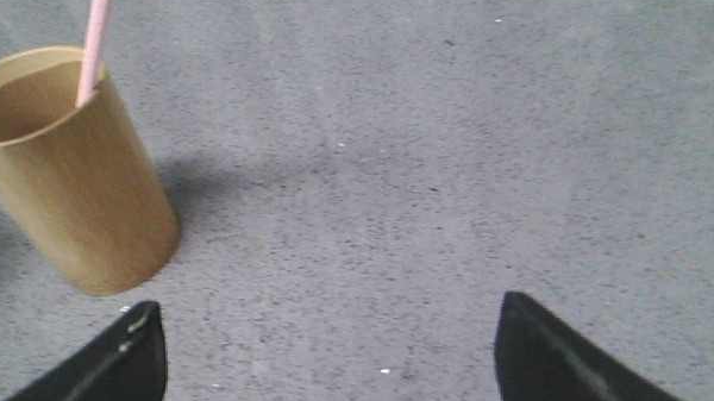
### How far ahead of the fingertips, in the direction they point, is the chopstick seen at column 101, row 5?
about 6.7 in

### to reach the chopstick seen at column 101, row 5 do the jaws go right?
no

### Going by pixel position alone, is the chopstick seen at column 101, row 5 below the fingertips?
no

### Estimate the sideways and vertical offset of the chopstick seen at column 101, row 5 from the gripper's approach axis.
4.1 in to the left, then 2.0 in up

